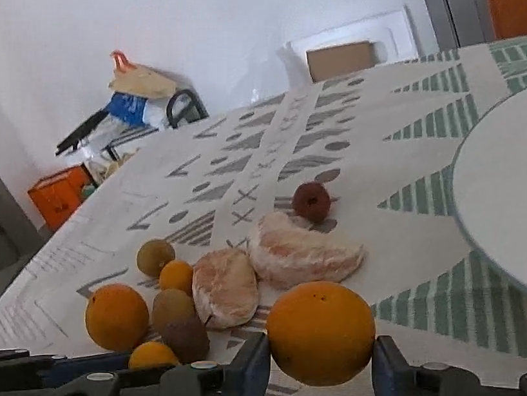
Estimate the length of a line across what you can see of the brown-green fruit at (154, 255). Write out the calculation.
Real size ≈ 2.7 cm
Edge pixels: (141, 272), (167, 241)
Size in pixels = √((167 − 141)² + (272 − 241)²) = 40 px
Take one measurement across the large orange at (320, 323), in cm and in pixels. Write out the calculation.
Real size ≈ 3.1 cm
Edge pixels: (320, 282), (320, 386)
Size in pixels = 386 − 282 = 104 px
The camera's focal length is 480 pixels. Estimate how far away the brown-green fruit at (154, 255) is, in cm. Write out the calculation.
Distance = focal length × real size / size in pixels = 480 × 2.7 / 40 = 32.4 cm
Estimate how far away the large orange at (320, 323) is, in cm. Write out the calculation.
Distance = focal length × real size / size in pixels = 480 × 3.1 / 104 = 14.3 cm
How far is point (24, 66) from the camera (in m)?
1.992
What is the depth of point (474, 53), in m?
0.432
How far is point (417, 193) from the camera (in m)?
0.279
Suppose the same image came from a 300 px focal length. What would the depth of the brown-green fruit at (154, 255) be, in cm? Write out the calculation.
Distance = focal length × real size / size in pixels = 300 × 2.7 / 40 = 20.2 cm
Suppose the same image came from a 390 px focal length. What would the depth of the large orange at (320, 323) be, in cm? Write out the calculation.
Distance = focal length × real size / size in pixels = 390 × 3.1 / 104 = 11.6 cm
